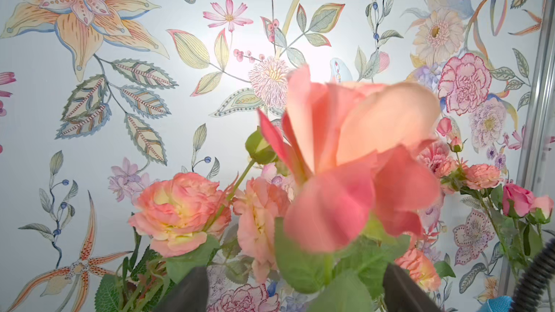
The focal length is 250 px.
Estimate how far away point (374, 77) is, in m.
0.554
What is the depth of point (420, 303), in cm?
7.3
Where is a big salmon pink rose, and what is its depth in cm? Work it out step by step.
Pixel: (177, 204)
Opposite edges: (164, 181), (194, 249)
Apparent size = sqrt((194 - 164)^2 + (249 - 181)^2) = 74 px
Actual size: about 5.5 cm
Distance = focal length * actual size / apparent size = 250 * 5.5 / 74 = 18.6 cm
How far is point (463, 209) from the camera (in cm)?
66.3
